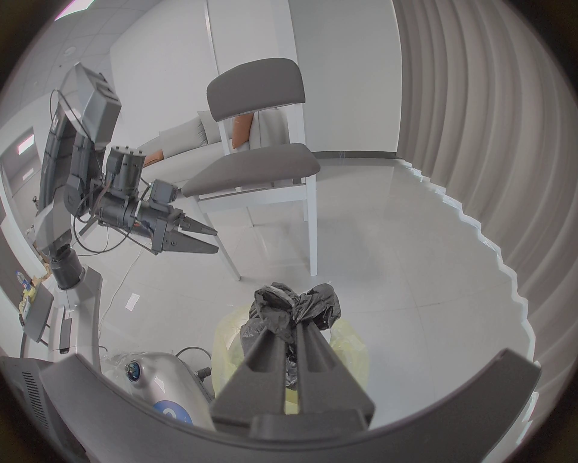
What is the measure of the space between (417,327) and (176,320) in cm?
92.9

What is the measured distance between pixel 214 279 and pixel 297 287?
0.388 meters

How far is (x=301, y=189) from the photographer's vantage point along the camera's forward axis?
0.390 metres

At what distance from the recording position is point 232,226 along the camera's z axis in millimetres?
976

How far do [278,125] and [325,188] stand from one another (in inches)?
24.43

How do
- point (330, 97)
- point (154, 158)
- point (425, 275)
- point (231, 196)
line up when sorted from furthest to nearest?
point (154, 158) > point (330, 97) > point (425, 275) > point (231, 196)

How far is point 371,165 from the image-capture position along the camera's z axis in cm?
150.5

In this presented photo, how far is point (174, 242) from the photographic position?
19.8 centimetres

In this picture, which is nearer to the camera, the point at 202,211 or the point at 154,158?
the point at 202,211

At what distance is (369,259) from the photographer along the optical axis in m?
0.642

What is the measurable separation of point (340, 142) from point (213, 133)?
1.460 meters

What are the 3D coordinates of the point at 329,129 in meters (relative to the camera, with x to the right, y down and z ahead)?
(0.462, -1.152, 1.544)

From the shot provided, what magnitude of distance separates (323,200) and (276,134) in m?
0.642

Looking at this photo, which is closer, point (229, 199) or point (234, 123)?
point (229, 199)

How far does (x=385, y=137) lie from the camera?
1485 millimetres

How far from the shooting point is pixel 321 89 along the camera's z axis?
127.8 centimetres

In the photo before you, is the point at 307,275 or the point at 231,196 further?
the point at 307,275

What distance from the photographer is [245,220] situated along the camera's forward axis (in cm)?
100.6

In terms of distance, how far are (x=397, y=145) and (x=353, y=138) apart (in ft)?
1.886

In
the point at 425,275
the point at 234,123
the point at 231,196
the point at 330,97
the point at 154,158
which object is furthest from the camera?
the point at 154,158

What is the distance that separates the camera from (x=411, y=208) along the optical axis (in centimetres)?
87.5

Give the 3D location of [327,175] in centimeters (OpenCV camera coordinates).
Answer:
(36.8, -52.8, 139.0)

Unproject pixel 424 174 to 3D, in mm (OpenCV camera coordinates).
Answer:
(1300, -549, 1152)
